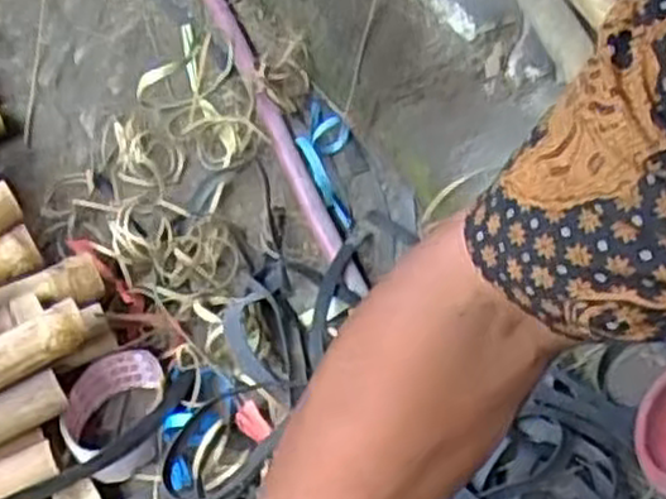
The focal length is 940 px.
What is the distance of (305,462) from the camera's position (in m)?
0.413

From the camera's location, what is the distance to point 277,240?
788 millimetres

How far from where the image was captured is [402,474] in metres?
0.406

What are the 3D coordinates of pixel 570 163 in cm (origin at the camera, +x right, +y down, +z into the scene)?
(8.2, -3.0, 33.1)

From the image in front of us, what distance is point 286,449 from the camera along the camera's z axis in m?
0.422

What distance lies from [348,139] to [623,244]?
1.776 ft

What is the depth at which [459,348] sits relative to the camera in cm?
39.1

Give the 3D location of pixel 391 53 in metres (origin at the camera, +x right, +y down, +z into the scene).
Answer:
(0.051, -0.173, 0.844)

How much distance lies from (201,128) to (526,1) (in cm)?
29.7

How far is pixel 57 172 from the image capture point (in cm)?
83.9

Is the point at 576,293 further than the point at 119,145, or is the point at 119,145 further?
the point at 119,145

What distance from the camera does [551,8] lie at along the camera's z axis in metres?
0.722

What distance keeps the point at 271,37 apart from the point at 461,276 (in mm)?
577

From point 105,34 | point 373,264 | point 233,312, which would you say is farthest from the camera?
point 105,34

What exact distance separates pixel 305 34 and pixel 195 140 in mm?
143

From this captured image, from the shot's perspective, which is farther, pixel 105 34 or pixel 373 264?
pixel 105 34

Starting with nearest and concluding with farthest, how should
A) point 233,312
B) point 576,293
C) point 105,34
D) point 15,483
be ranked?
1. point 576,293
2. point 15,483
3. point 233,312
4. point 105,34

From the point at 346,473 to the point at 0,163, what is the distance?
53.9 cm

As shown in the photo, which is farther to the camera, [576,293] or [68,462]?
[68,462]

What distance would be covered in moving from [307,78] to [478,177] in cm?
22.0

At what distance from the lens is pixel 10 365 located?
2.021 feet

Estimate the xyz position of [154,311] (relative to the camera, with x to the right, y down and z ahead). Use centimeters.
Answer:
(-14.0, 4.9, 73.5)

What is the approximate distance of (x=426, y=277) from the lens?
0.394 metres
